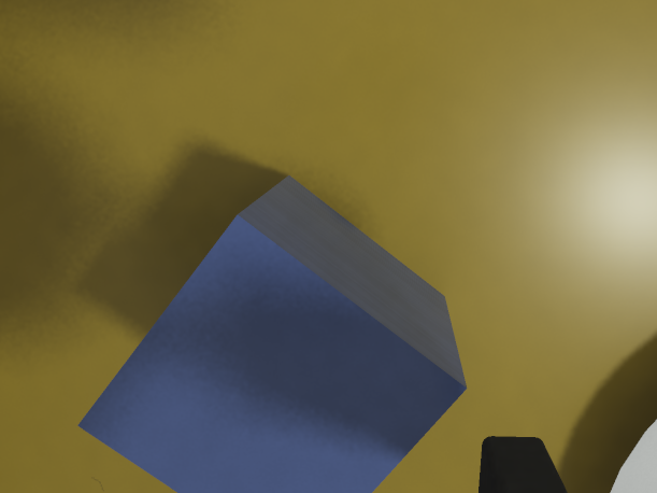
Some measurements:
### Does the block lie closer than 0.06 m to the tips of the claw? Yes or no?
Yes.

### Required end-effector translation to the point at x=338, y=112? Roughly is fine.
Right by 0.02 m, up by 0.06 m, forward by 0.08 m.

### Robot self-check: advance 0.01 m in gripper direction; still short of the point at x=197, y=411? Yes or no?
Yes.

